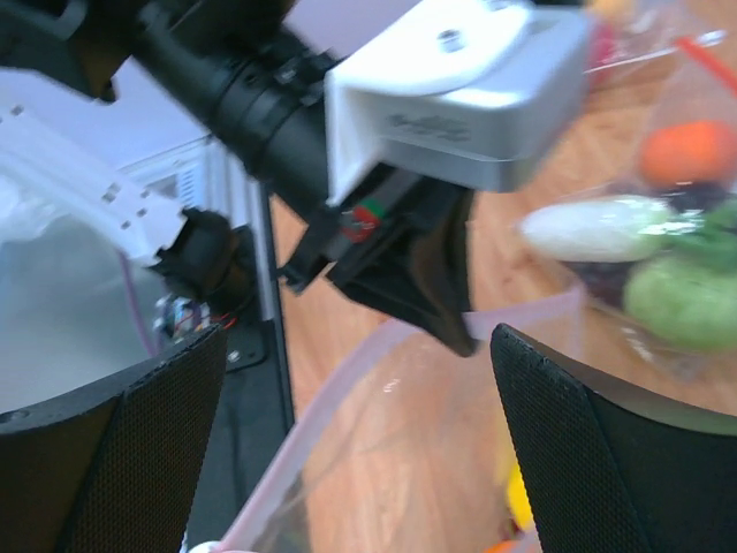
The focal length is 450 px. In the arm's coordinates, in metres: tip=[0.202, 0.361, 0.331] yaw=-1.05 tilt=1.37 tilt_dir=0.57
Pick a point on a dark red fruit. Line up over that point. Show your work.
Dark red fruit: pixel (605, 279)
Spot straight below the gripper: (447, 453)
Offset right in the image ≈ 0.163 m
Offset up in the image ≈ 0.140 m
Image right, in the arm's axes = (cos(yaw), sin(yaw)) = (cos(-1.05), sin(-1.05)) = (0.498, -0.867)
Image up, in the arm's axes = (-sin(yaw), cos(yaw)) = (0.867, 0.498)
Move = offset right · image right + offset up · image up = 0.163 · (0.498, -0.867) + 0.140 · (0.867, 0.498) = (0.203, -0.072) m
Target = tip + move = (0.202, 0.361) + (0.203, -0.072) = (0.405, 0.289) m
Length of the move = √(0.203² + (-0.072)²) = 0.215 m
Lined up to begin with (within 0.02 m)? 0.215 ≥ 0.02, so no
